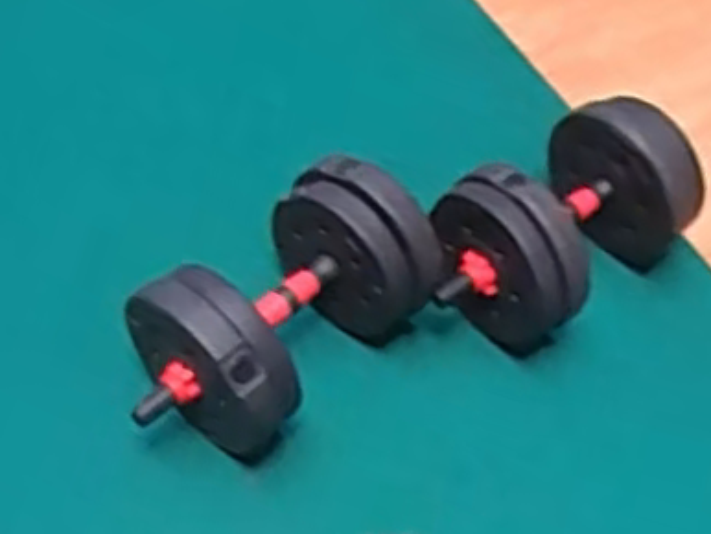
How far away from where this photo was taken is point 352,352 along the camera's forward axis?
1.352 m

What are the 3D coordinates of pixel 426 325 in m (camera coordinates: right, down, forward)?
(0.080, 0.065, 1.362)

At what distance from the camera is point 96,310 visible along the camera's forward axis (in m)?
1.513

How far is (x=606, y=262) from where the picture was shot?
4.622ft

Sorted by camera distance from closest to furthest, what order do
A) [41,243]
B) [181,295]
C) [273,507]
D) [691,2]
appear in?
[181,295]
[273,507]
[41,243]
[691,2]

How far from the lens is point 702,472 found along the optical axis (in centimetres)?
130.3

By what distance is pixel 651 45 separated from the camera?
1.679m

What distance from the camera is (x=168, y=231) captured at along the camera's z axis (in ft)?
5.464

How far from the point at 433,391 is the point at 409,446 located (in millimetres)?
73

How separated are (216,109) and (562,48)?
0.538 metres

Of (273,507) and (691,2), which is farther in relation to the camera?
(691,2)

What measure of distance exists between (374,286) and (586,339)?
28.3 cm

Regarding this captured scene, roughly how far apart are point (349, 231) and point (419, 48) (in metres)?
0.602

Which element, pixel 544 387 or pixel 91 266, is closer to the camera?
pixel 544 387

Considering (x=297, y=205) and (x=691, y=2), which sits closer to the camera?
(x=297, y=205)

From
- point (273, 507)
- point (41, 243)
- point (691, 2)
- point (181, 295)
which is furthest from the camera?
point (691, 2)

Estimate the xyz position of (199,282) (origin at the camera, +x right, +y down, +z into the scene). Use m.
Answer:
(-0.145, 0.015, 1.147)

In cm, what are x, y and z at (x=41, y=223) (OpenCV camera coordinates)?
(-40.1, -5.6, 157.6)

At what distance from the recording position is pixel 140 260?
5.249 ft

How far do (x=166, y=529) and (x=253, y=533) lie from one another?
0.092 metres

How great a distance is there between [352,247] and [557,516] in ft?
1.154

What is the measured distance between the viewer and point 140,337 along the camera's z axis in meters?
1.210

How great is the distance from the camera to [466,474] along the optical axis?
1.278 m
